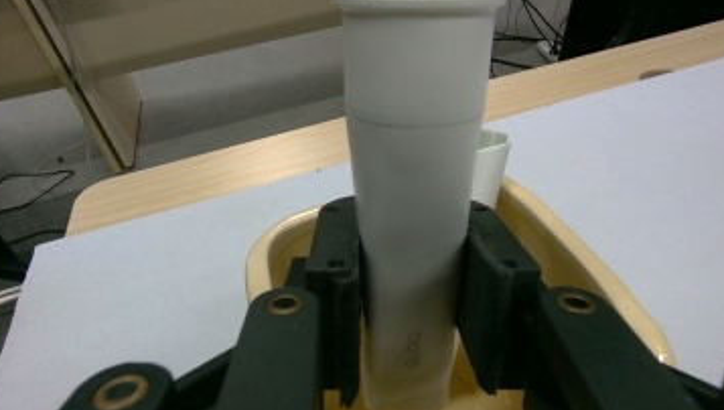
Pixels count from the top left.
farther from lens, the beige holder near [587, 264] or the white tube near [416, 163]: beige holder
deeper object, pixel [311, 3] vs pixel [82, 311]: pixel [311, 3]
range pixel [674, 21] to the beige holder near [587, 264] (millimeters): 1469
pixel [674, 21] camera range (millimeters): 1207
